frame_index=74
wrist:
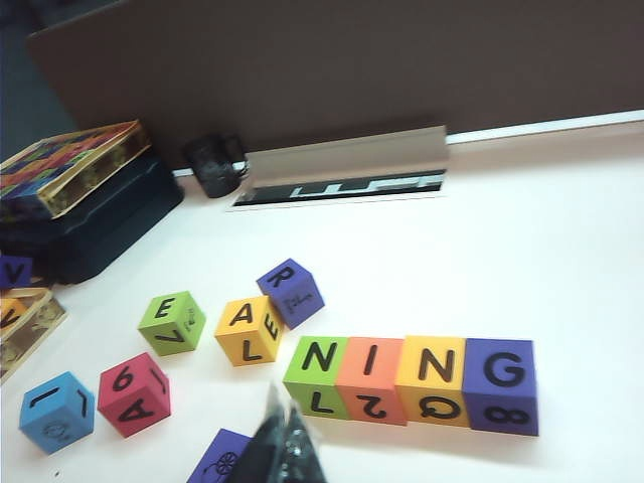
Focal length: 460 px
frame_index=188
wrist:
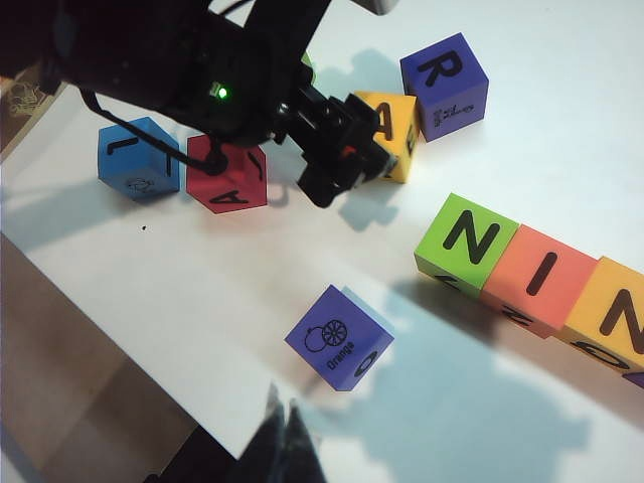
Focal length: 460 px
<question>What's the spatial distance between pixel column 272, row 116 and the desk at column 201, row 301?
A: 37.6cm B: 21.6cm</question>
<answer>B</answer>
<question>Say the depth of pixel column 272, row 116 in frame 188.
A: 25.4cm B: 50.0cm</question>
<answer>A</answer>
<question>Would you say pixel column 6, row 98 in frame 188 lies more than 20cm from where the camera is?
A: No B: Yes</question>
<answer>B</answer>
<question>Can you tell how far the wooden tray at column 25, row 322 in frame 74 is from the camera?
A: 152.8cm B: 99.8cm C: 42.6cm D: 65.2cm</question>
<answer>D</answer>
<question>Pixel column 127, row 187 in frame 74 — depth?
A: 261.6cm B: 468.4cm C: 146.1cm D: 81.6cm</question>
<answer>D</answer>
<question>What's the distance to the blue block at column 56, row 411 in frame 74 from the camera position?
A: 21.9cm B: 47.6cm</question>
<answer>B</answer>
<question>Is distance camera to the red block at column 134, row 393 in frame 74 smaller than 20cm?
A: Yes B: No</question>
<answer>B</answer>
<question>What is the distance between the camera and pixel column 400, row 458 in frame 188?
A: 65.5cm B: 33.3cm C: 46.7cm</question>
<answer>B</answer>
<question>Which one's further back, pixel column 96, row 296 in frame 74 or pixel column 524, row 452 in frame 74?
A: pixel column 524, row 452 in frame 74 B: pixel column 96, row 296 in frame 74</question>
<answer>B</answer>
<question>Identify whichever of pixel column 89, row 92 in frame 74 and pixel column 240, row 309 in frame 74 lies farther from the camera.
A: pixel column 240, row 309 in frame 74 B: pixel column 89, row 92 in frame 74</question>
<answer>B</answer>
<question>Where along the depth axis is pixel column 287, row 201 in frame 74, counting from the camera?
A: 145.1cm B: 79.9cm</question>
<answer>B</answer>
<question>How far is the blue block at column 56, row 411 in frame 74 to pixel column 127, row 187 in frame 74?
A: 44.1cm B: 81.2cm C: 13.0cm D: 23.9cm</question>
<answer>A</answer>
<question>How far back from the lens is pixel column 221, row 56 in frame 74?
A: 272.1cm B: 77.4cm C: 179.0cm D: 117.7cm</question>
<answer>B</answer>
